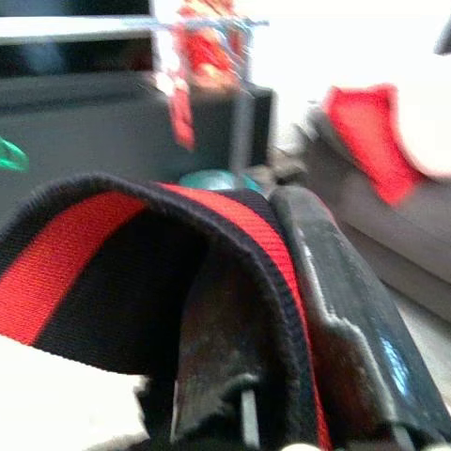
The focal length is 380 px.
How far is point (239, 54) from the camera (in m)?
0.834
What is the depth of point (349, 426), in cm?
6.8
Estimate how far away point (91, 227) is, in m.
0.072
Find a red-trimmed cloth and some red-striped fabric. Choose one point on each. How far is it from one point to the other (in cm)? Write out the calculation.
Red-trimmed cloth: pixel (375, 150), depth ≈ 100.4 cm
Red-striped fabric: pixel (20, 304), depth ≈ 7.1 cm
Gap across the image ≈ 50.9 cm
Depth gap = 100.4 − 7.1 = 93.3 cm
Straight-line distance = √(gap across the image² + depth gap²) = √(50.9² + 93.3²) = 106.3 cm
